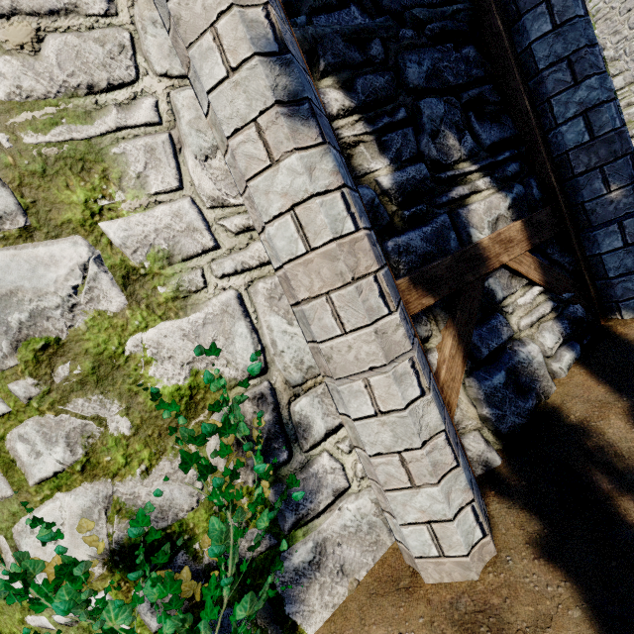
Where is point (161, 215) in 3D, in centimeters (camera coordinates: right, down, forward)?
(-94, -61, 191)

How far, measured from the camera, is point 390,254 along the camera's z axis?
250 cm

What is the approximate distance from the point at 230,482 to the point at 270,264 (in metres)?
1.32

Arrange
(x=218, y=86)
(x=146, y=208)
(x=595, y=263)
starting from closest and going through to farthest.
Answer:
(x=218, y=86), (x=146, y=208), (x=595, y=263)

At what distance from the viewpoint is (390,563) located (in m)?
2.24

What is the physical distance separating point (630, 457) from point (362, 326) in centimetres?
197

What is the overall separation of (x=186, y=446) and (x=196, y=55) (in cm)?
215

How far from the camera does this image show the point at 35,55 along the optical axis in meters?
1.73

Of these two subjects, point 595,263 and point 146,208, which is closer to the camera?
point 146,208

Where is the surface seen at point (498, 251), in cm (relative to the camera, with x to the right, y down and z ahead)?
(155, -56, 270)

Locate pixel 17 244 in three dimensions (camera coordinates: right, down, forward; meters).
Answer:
(-1.56, -0.38, 1.65)

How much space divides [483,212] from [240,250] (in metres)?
2.17

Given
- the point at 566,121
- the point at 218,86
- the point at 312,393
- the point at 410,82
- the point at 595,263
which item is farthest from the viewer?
the point at 595,263

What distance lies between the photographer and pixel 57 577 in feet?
4.50

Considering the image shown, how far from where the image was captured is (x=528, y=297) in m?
2.87

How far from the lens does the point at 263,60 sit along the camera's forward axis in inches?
62.4

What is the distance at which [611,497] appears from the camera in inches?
74.3

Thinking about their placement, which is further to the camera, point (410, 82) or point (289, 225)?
point (410, 82)

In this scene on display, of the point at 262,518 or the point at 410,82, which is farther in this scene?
the point at 410,82

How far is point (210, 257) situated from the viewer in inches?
78.8

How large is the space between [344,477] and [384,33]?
349cm

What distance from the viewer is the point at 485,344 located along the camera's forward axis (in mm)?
2615

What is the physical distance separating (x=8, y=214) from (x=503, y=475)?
3508 millimetres
